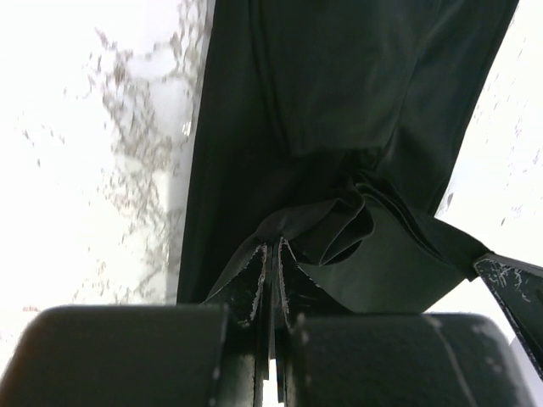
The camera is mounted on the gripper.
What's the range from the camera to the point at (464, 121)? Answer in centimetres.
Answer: Roughly 27.1 centimetres.
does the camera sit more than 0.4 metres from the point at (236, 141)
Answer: No
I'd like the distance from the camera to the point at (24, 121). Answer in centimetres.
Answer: I'd estimate 14.3 centimetres.
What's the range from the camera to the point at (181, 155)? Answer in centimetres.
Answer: Its depth is about 18.2 centimetres.
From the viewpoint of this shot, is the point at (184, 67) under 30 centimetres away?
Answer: Yes
